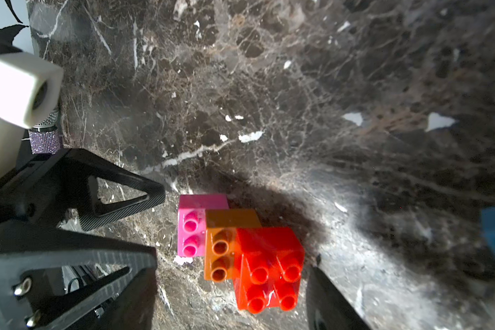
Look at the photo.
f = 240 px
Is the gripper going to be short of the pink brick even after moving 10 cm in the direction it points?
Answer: no
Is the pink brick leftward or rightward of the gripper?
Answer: left
